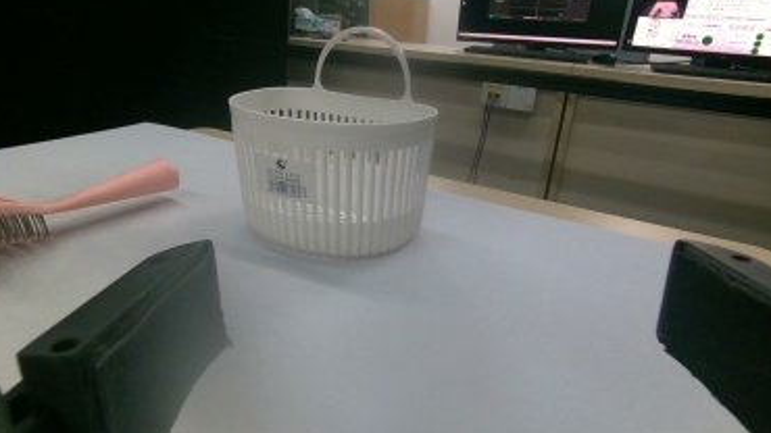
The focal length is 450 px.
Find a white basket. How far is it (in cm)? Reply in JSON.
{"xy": [332, 146], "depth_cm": 29.0}
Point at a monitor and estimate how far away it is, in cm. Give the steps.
Location: (521, 11)
Edges: (460, 5), (623, 13)
Size in pixels = sqrt((623 - 460)^2 + (13 - 5)^2) = 163 px
Actual size: about 58.5 cm
Distance from the camera = focal length * actual size / size in pixels = 450 * 58.5 / 163 = 161.5 cm
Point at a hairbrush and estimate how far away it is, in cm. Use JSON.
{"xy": [1, 219], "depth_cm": 30.5}
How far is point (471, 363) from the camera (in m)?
0.238
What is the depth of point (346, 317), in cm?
26.8
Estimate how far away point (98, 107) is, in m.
1.074
